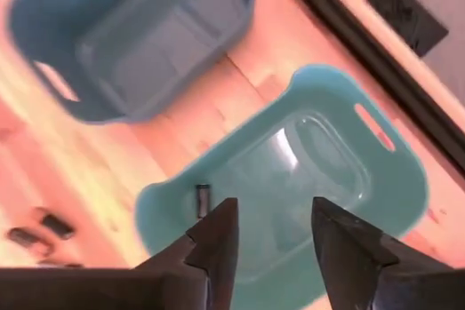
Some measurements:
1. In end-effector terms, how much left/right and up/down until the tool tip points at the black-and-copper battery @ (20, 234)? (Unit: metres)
left by 0.25 meters / down by 0.13 meters
